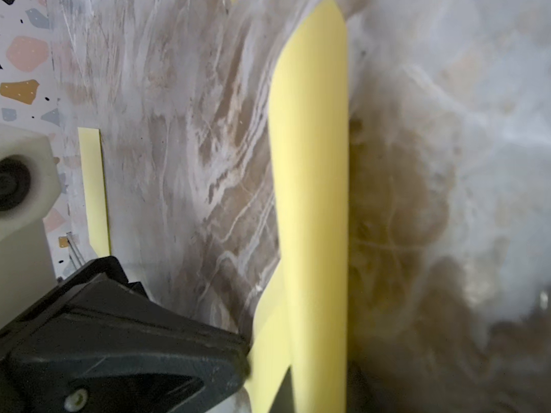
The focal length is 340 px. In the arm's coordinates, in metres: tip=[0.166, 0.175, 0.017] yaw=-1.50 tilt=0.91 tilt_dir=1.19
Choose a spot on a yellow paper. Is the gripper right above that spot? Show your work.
Yellow paper: at (98, 190)
Going straight down, the gripper lands at: (344, 370)
Gap right in the picture ≈ -0.370 m
Gap up in the picture ≈ 0.014 m
Picture right, in the arm's axes = (cos(yaw), sin(yaw)) = (cos(-1.50), sin(-1.50)) = (0.071, -0.997)
Picture up, in the arm's axes = (-sin(yaw), cos(yaw)) = (0.997, 0.071)
Move = gap right · picture right + gap up · picture up = -0.370 · (0.071, -0.997) + 0.014 · (0.997, 0.071) = (-0.012, 0.370) m
Goal = tip + move = (0.166, 0.175) + (-0.012, 0.370) = (0.154, 0.545) m
Length of the move = √((-0.012)² + 0.370²) = 0.370 m
Lined up (within 0.02 m)? 0.370 ≥ 0.02, so no
